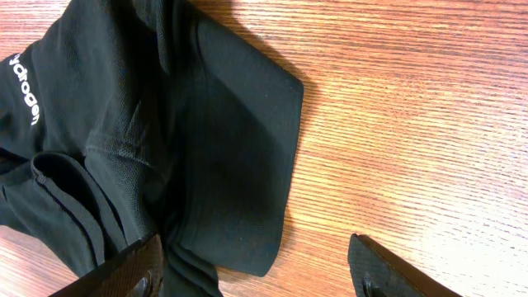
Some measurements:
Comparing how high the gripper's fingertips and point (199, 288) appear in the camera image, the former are higher.
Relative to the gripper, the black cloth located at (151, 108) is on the left.
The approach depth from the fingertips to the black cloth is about 6.8 cm.
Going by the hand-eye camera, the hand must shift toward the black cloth up.
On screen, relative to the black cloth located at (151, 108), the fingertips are lower.
